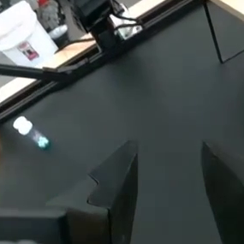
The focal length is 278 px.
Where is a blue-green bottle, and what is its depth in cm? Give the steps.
Location: (32, 135)
Opposite edges: (16, 118), (46, 148)
Size in pixels = √((46 - 16)² + (148 - 118)²) = 42 px
Real size ≈ 8.0 cm
Depth = focal length × real size / size in pixels = 278 × 8.0 / 42 = 53.0 cm
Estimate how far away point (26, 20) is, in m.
2.105
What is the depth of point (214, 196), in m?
0.090
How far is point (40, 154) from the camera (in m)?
0.537
